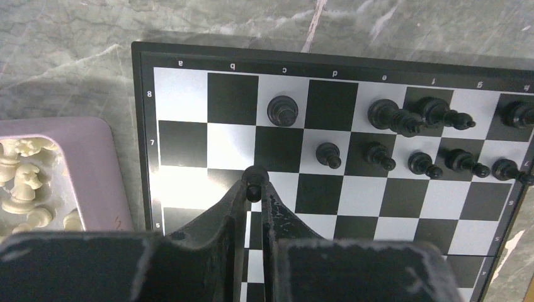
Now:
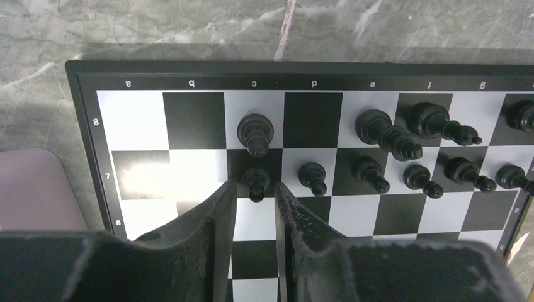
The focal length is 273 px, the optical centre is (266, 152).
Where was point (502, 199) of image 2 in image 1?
[497, 191]
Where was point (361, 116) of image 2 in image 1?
[373, 104]
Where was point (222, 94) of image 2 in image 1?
[257, 77]
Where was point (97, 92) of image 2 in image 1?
[154, 68]
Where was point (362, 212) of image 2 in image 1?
[370, 194]
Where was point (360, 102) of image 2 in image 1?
[373, 92]
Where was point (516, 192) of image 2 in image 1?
[511, 185]
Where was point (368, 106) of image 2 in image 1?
[380, 96]
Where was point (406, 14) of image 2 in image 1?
[415, 21]
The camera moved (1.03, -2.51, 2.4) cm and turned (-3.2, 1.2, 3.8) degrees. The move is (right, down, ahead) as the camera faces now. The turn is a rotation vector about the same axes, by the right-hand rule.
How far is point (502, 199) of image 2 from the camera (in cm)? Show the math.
Match in image 1: (497, 191)
Lens distortion: small
With the camera's turn undone = (497, 191) rotated by (3.2, -1.2, -3.8) degrees = (488, 160)
Disparity in y = 160 - 199 = -39 px
Pixels from centre = 160 - 152 = 8 px
Depth = (focal length × move down - pixels from centre × move ahead) / disparity = (273 × (-2.51) - 8 × 2.4) / (-39) = (-685.23 - 19.2) / (-39) = -704.43 / (-39) = 18.1 cm
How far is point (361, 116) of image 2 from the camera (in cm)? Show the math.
Match in image 1: (373, 104)
Lens distortion: small
With the camera's turn undone = (373, 104) rotated by (3.2, -1.2, -3.8) degrees = (364, 82)
Disparity in y = 82 - 116 = -34 px
Pixels from centre = 82 - 152 = -70 px
Depth = (focal length × move down - pixels from centre × move ahead) / disparity = (273 × (-2.51) - (-70) × 2.4) / (-34) = (-685.23 - (-168)) / (-34) = -517.23 / (-34) = 15.2 cm
